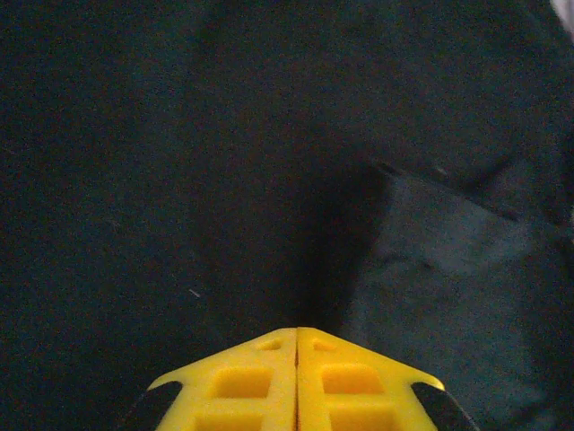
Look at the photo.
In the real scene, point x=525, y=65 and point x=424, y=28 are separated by 96 mm, point to point.
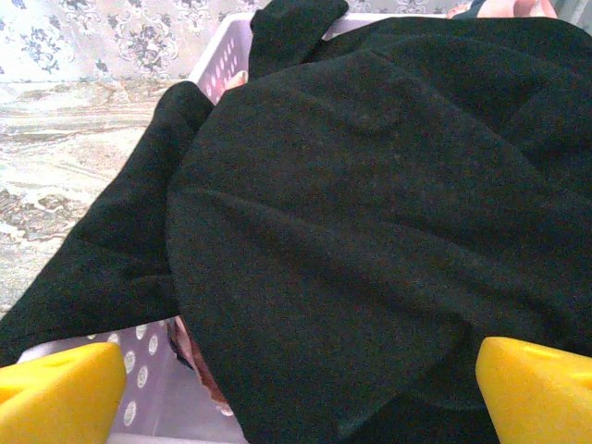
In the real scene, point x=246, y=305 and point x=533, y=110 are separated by 148 mm, point to point.
